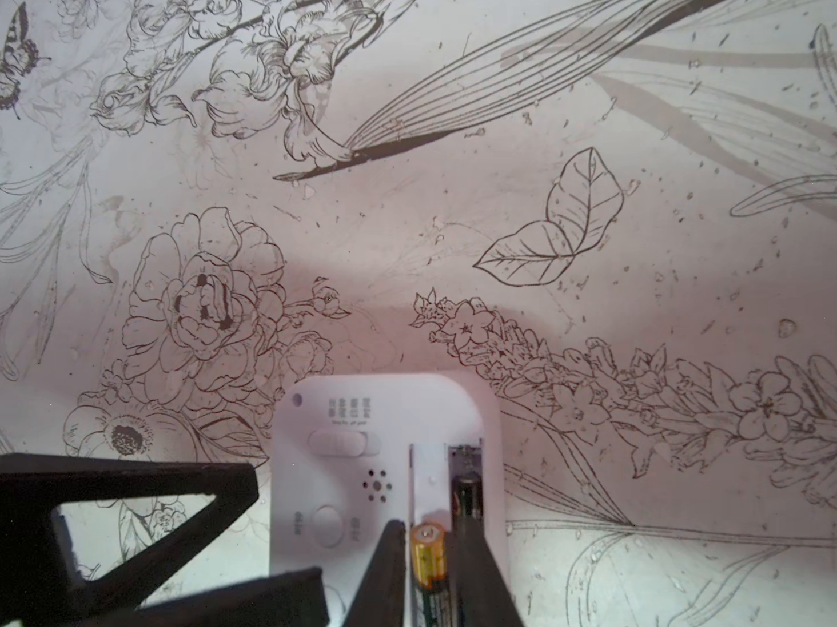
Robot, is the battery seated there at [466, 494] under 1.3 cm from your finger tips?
No
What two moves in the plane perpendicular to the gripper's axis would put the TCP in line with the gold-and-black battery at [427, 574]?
Left 0.001 m / down 0.026 m
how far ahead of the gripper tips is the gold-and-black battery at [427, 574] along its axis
0.009 m
